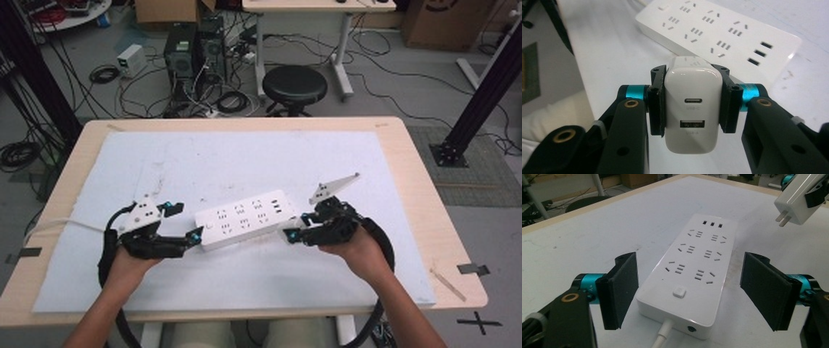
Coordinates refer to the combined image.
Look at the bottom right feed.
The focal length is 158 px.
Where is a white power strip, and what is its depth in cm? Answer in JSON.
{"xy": [696, 264], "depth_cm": 20.6}
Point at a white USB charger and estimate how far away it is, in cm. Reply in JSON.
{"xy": [799, 197], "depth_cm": 18.3}
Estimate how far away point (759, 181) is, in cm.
276.3
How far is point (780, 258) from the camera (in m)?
0.259
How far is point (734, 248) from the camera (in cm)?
27.9
